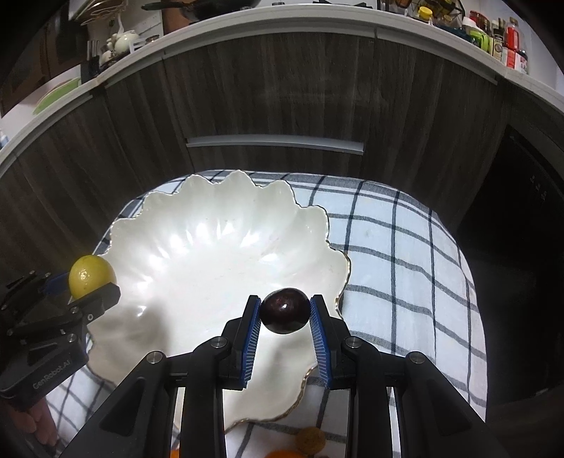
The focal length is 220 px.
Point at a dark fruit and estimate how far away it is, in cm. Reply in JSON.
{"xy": [284, 310], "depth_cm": 11.0}
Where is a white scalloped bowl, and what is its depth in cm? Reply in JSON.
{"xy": [202, 247], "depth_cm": 27.1}
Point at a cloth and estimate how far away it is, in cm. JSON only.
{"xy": [410, 293], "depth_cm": 21.5}
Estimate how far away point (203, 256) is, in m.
0.262
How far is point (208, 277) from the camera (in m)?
0.244
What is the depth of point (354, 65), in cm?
36.9
